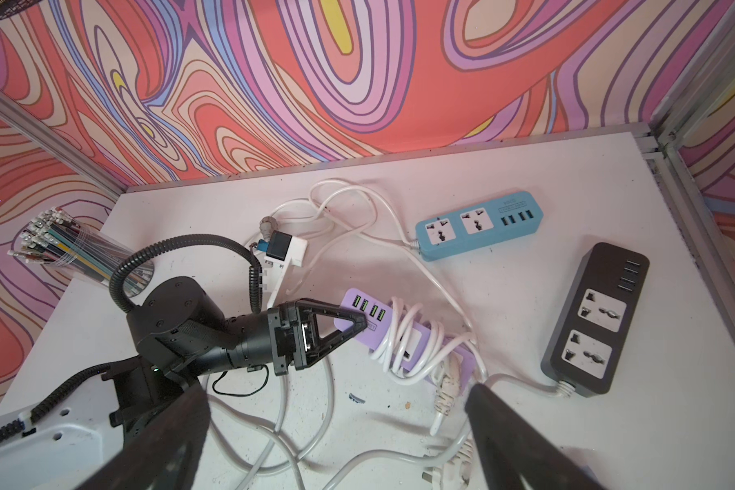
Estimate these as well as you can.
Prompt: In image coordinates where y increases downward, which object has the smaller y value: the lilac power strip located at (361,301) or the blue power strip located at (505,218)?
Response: The blue power strip.

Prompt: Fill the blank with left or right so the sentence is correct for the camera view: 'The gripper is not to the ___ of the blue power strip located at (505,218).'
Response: Right.

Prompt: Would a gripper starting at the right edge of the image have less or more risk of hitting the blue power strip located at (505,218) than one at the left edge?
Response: More.

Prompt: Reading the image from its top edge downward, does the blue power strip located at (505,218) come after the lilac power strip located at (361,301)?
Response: No.

